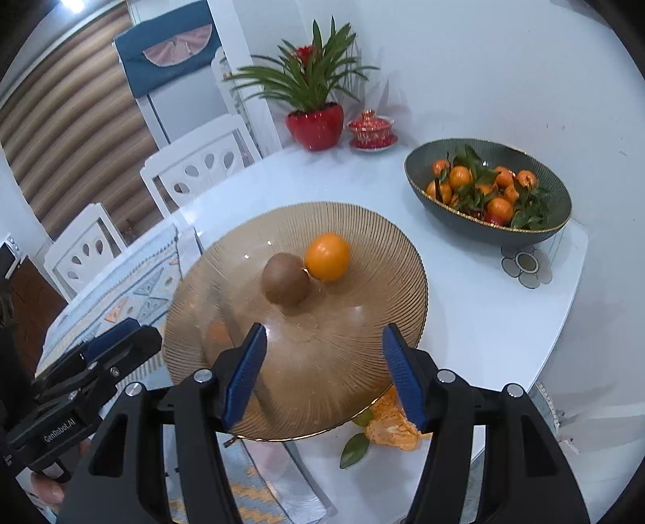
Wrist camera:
I need to know: is point (294,291) nearer the camera than point (277,250) is? (yes/no)
Yes.
which is nearer, point (500,321) or point (329,98)
Should be point (500,321).
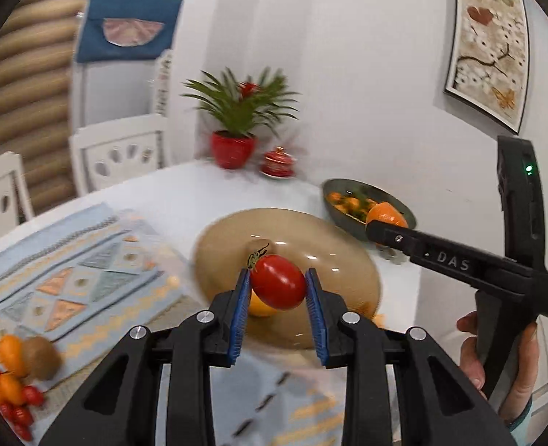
I need to know: is point (296,218) nearer the camera than point (327,161) is? (yes/no)
Yes.
which is nearer, point (428,288) or point (344,31)
Should be point (344,31).
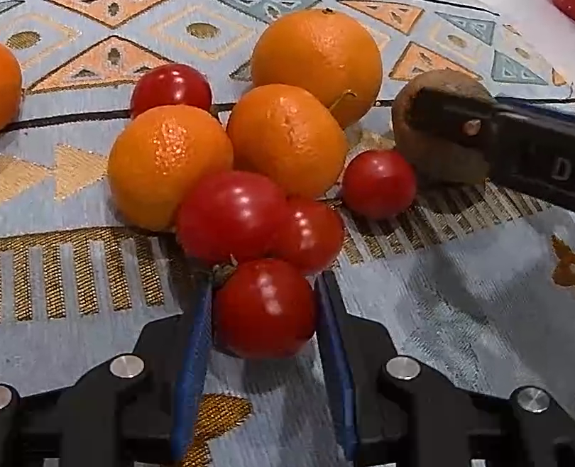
I need to know: is point (302,216) nearer the camera than point (452,415) is? (yes/no)
No.
which is nearer, point (547,224) or point (465,138)
Should be point (465,138).
